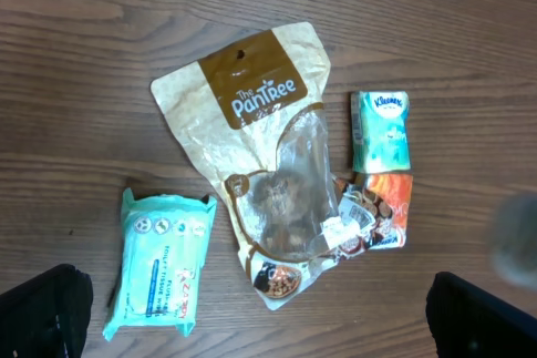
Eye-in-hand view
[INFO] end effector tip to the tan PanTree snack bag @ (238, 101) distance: 0.207 metres
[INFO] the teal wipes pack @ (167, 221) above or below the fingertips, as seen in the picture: above
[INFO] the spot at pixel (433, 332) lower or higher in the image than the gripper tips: lower
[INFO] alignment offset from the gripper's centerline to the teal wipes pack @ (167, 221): left by 0.072 metres / down by 0.102 metres
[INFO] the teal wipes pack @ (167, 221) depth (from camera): 0.293 metres
